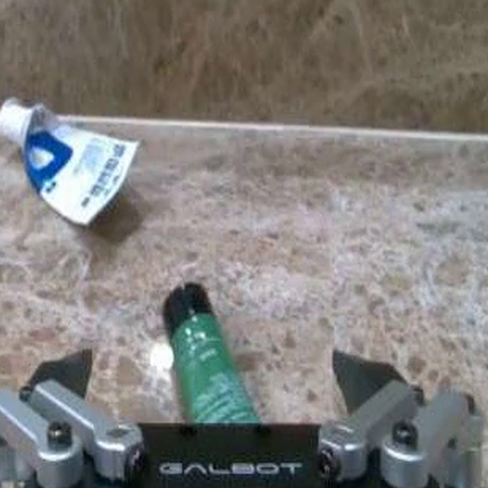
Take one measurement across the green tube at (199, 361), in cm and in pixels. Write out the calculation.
Physical span ≈ 2.5 cm
Opposite edges: (174, 373), (227, 350)
Apparent span = √((227 - 174)² + (373 - 350)²) = 58 px
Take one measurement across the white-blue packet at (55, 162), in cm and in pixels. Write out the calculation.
Physical span ≈ 5.4 cm
Opposite edges: (42, 199), (70, 125)
Apparent span = √((70 - 42)² + (199 - 125)²) = 79 px
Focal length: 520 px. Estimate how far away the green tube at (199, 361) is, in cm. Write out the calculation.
Distance from the camera = focal length × physical span / apparent span = 520 × 2.5 / 58 = 22.4 cm
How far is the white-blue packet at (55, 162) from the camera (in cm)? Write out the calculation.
Distance from the camera = focal length × physical span / apparent span = 520 × 5.4 / 79 = 35.5 cm
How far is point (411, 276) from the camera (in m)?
0.264
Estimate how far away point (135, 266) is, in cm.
29.7
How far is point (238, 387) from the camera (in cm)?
20.8
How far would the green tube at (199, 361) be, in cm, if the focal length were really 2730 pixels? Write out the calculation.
Distance from the camera = focal length × physical span / apparent span = 2730 × 2.5 / 58 = 117.7 cm
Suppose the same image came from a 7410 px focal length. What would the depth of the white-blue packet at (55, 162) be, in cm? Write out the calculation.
Distance from the camera = focal length × physical span / apparent span = 7410 × 5.4 / 79 = 506.5 cm
